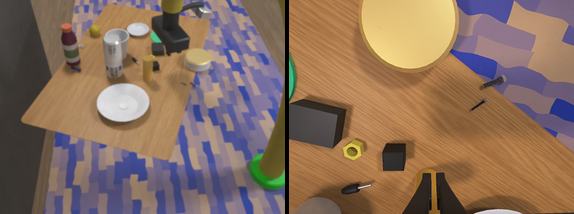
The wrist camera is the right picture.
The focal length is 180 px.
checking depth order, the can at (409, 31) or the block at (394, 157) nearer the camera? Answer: The can
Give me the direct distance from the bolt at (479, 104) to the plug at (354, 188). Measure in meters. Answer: Around 0.183 meters
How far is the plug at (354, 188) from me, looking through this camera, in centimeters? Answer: Around 21.6 centimeters
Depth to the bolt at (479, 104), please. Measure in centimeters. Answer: Around 19.9 centimeters
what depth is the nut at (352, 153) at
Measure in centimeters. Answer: Around 20.9 centimeters
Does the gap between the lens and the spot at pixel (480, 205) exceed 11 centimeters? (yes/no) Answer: Yes
